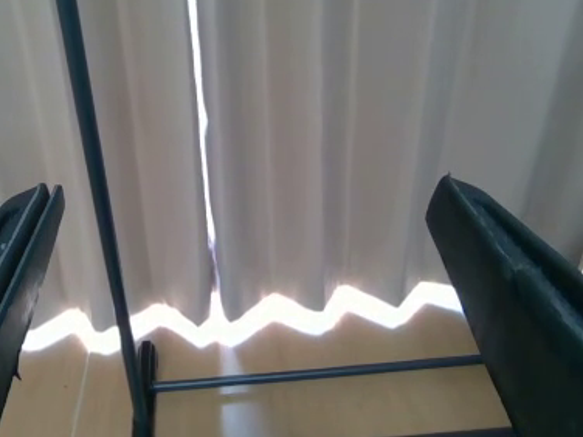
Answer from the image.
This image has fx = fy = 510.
The spot at pixel x=445, y=374 has a depth from the camera of 108 cm.
The distance from the camera to the spot at pixel x=335, y=430 is 95 cm.
From the lens, the spot at pixel x=174, y=258 is about 104 cm away.
Comparing the spot at pixel x=81, y=344 and the spot at pixel x=28, y=163, the smaller distance from the camera belongs to the spot at pixel x=28, y=163.
Between the spot at pixel x=141, y=50 and the spot at pixel x=205, y=191, the one more in the foreground is the spot at pixel x=141, y=50.
The segment joining the spot at pixel x=81, y=344 and the spot at pixel x=141, y=50 has a length of 68 cm.
